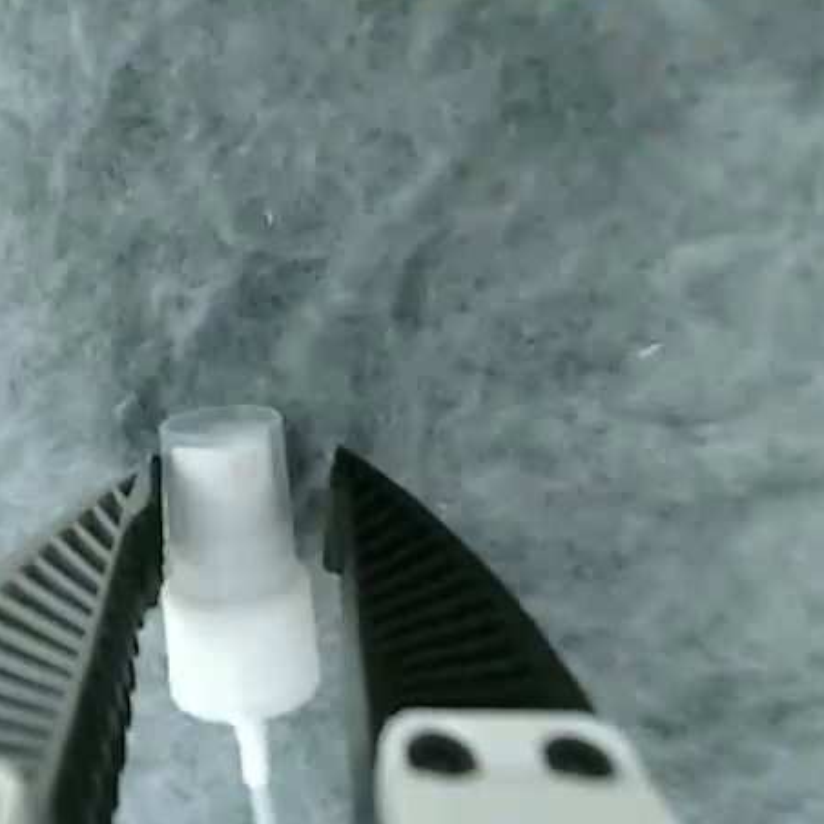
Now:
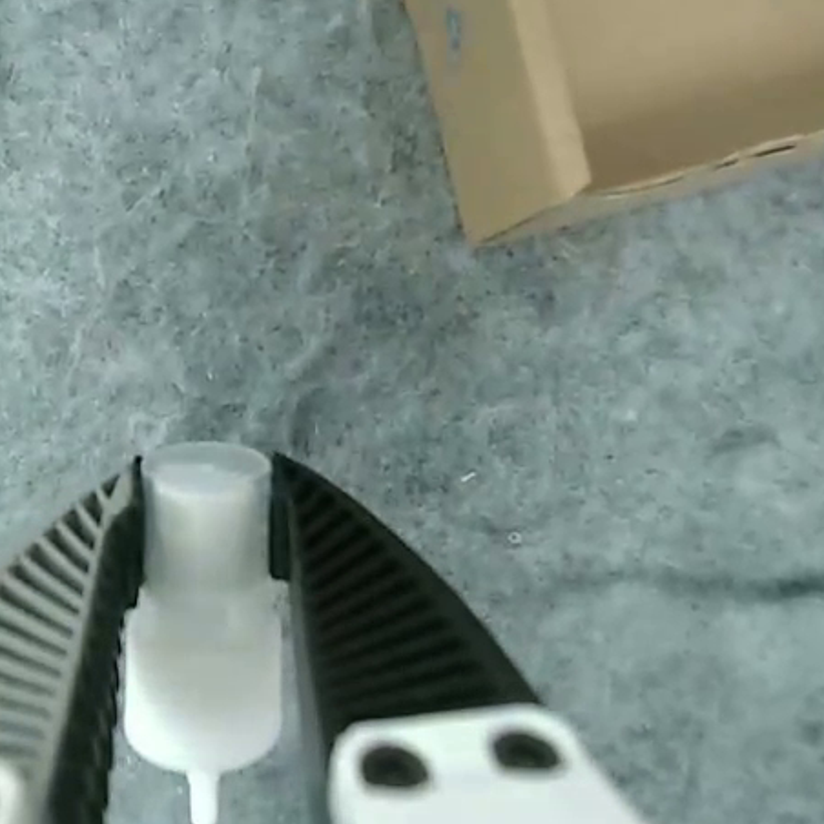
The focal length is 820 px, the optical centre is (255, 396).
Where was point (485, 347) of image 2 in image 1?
[702, 151]
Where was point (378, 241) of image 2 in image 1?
out of view
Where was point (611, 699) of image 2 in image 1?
[800, 617]
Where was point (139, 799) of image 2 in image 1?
[200, 744]
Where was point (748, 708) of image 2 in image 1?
out of view
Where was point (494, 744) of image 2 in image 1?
on the gripper
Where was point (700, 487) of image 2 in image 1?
out of view
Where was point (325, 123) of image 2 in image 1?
out of view
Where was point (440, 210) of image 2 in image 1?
out of view
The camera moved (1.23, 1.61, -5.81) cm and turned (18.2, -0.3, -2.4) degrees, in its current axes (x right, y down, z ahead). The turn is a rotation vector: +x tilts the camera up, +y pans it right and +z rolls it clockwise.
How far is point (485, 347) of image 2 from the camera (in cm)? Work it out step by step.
In image 1: (702, 151)
Lens distortion: small
With the camera's turn undone = (702, 151) rotated by (-18.2, 0.3, 2.4) degrees = (695, 436)
Shift in x = 695 - 485 = 210 px
Pixels from centre = 695 - 255 = 440 px
Depth = (focal length * move right - pixels from centre * move ahead) / shift = (820 * 1.23 - 440 * (-5.81)) / 210 = (1008.6 - (-2556.4)) / 210 = 3565 / 210 = 17.0 cm
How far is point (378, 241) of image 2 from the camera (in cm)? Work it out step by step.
In image 1: out of view, so can't triangulate
Estimated depth ~ 17.0 cm
